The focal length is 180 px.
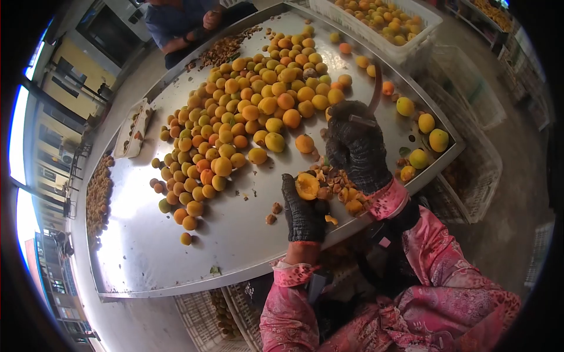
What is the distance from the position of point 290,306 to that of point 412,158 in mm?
391

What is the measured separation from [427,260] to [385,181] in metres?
0.171

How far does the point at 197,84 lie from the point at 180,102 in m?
0.110

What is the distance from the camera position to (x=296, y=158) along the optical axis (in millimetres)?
477

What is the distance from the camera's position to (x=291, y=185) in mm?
307

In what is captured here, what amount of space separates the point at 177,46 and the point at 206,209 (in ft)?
2.747

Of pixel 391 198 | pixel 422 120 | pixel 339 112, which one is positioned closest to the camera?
pixel 339 112

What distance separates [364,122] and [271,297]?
0.323m

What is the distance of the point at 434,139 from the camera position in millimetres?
308

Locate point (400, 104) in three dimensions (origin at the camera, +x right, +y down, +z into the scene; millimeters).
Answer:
(285, -156, 363)

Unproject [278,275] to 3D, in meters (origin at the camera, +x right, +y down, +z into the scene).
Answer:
(-0.012, 0.184, 0.269)

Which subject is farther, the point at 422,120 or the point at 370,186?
the point at 422,120

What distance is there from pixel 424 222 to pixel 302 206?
209 millimetres

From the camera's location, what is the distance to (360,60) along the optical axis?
0.436m

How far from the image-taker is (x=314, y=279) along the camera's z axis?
0.245 meters

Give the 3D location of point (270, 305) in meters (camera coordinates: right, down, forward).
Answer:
(-0.029, 0.252, 0.258)

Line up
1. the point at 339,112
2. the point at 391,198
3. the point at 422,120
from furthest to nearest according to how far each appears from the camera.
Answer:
the point at 422,120 > the point at 391,198 > the point at 339,112

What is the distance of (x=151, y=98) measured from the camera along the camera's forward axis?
748 mm

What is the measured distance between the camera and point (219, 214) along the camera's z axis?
0.445 meters

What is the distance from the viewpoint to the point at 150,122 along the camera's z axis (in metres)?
0.694

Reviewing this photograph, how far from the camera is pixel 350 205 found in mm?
341
